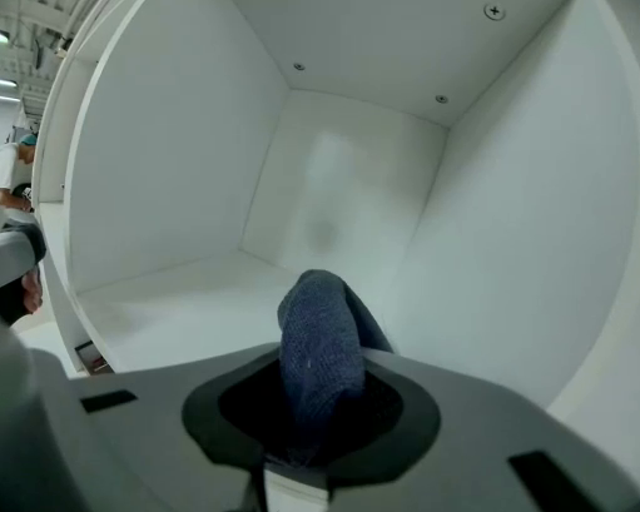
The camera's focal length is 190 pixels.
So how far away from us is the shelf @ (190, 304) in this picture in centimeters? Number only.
15.9
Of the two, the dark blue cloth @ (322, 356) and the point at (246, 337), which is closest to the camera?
dark blue cloth @ (322, 356)
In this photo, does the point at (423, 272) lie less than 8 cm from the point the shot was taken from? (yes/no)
No.
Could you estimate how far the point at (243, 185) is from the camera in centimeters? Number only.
25.8
